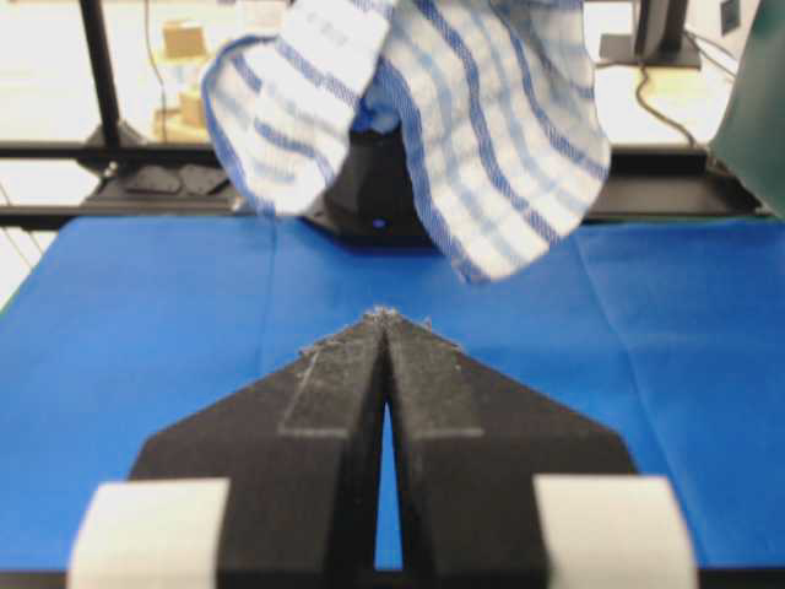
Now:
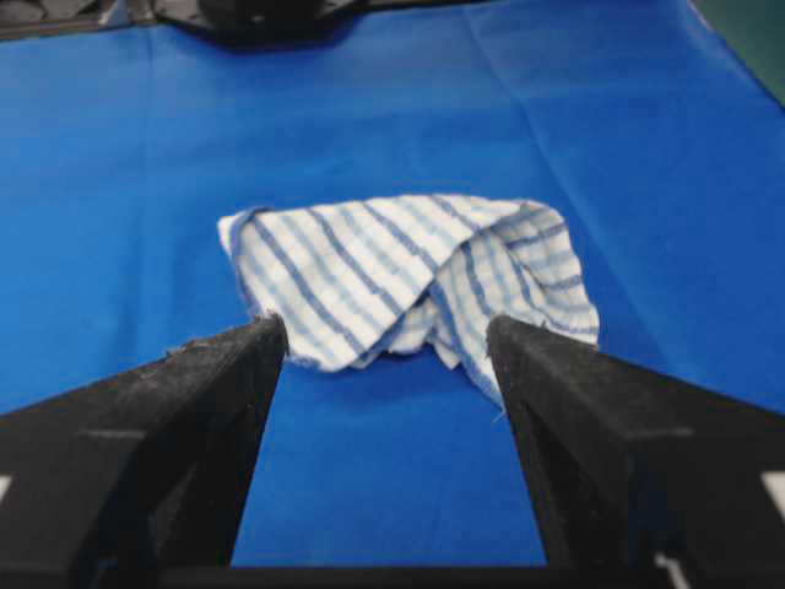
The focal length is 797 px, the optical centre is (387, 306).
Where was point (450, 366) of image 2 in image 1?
out of view
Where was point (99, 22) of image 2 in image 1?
[232, 207]
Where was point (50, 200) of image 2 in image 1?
[168, 399]
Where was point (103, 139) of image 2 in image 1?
[223, 335]
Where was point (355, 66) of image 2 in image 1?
[465, 283]
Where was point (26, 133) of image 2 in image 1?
[153, 318]
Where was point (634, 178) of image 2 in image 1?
[738, 457]
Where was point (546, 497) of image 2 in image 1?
on the gripper
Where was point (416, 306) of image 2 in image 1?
out of view
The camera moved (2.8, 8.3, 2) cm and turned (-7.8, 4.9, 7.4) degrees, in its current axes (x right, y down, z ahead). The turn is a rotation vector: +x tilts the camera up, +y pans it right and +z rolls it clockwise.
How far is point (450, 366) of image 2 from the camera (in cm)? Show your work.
Match in image 1: out of view, so can't triangulate
Depth by eye ≈ 39.6 cm
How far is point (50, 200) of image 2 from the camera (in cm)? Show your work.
Match in image 1: (168, 399)
Lens distortion: small
Corrected for the turn = (168, 399) rotated by (7.8, -4.9, -7.4) degrees = (102, 324)
Disparity in y = 324 - 200 = 124 px
Pixels from centre = 324 - 306 = 18 px
Depth = (focal length · move down - pixels from centre · move ahead) / disparity = (797 · 8.3 - 18 · 2) / 124 = (6615.1 - 36) / 124 = 6579.1 / 124 = 53.1 cm
